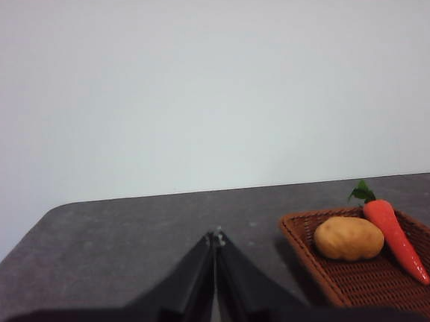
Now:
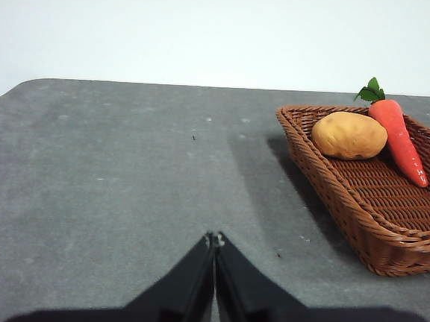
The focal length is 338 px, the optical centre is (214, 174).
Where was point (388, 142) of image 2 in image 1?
[386, 242]
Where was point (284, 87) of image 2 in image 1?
[285, 182]
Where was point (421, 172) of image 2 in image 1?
[421, 269]
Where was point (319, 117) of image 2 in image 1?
[319, 221]
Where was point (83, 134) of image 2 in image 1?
[106, 261]
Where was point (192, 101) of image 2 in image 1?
[203, 209]
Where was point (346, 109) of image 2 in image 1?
[342, 212]
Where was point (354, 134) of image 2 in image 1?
[352, 239]
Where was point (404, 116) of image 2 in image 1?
[397, 213]
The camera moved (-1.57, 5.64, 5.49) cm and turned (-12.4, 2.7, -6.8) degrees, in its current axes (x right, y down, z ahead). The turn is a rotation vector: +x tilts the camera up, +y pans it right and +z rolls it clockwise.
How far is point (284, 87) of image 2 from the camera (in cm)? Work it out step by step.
Same point in image 1: (285, 182)
Lens distortion: small
Corrected for the turn = (285, 182) rotated by (12.4, -2.7, 6.8) degrees = (272, 116)
Parallax in y = 116 − 87 = 29 px
Pixels from centre = 116 − 174 = -58 px
Depth = (focal length × move down − pixels from centre × move ahead) / parallax = (338 × 5.64 − (-58) × 5.49) / 29 = (1906.32 − (-318.42)) / 29 = 2224.74 / 29 = 76.7 cm
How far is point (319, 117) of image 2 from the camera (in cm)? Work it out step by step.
Same point in image 1: (319, 221)
Lens distortion: small
Corrected for the turn = (319, 221) rotated by (12.4, -2.7, 6.8) degrees = (299, 158)
Parallax in y = 158 − 117 = 41 px
Pixels from centre = 158 − 174 = -16 px
Depth = (focal length × move down − pixels from centre × move ahead) / parallax = (338 × 5.64 − (-16) × 5.49) / 41 = (1906.32 − (-87.84)) / 41 = 1994.16 / 41 = 48.6 cm
